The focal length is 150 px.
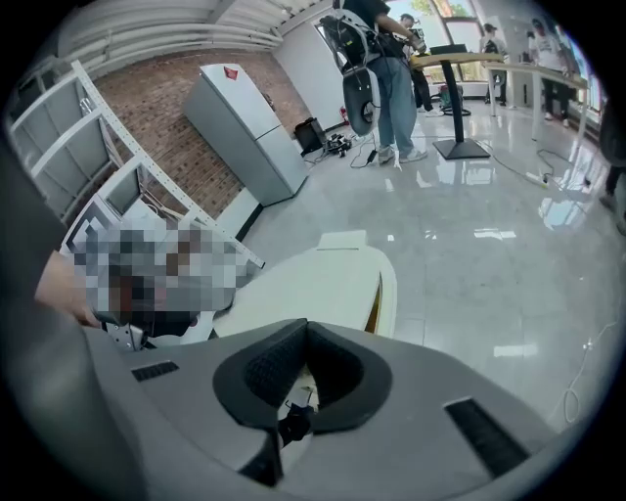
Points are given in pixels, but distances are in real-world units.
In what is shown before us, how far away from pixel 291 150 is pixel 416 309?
1.70 meters

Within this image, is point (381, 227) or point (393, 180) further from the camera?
point (393, 180)

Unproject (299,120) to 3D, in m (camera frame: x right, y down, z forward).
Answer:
(-0.215, -2.689, 2.496)

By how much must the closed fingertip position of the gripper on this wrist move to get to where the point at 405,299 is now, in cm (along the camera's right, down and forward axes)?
(37.1, 13.9, 38.4)

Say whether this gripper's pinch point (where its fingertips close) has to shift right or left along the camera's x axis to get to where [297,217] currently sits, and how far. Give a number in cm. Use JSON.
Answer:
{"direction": "left", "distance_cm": 9.7}

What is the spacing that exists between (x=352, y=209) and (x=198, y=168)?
4.974 ft

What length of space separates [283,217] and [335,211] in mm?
558

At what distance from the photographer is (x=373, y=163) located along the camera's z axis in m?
1.18

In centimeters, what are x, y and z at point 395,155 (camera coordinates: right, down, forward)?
(77.3, -85.5, 108.9)

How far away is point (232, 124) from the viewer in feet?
3.10

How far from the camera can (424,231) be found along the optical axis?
23.55 inches

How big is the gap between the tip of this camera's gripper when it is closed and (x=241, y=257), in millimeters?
958

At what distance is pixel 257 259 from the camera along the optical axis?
1.03m

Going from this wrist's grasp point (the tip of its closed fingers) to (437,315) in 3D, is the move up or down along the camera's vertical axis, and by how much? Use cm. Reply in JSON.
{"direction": "down", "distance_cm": 17.9}

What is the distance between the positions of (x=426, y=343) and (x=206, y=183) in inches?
77.01

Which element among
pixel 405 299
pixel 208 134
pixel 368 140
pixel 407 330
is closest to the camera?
pixel 407 330

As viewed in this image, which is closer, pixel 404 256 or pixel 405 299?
pixel 405 299

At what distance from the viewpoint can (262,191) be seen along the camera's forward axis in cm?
154.5

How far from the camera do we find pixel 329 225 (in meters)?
0.97

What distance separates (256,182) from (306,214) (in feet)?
2.47

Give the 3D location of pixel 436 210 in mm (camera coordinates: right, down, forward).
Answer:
(656, -201, 614)

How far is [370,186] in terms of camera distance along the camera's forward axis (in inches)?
39.37

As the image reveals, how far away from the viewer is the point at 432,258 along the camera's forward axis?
0.51 meters

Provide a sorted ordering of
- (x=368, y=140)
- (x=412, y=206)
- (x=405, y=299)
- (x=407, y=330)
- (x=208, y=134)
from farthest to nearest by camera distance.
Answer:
1. (x=368, y=140)
2. (x=208, y=134)
3. (x=412, y=206)
4. (x=405, y=299)
5. (x=407, y=330)

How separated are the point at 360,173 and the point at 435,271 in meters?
1.02

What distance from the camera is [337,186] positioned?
3.997 feet

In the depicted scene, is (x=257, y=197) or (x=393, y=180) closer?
(x=393, y=180)
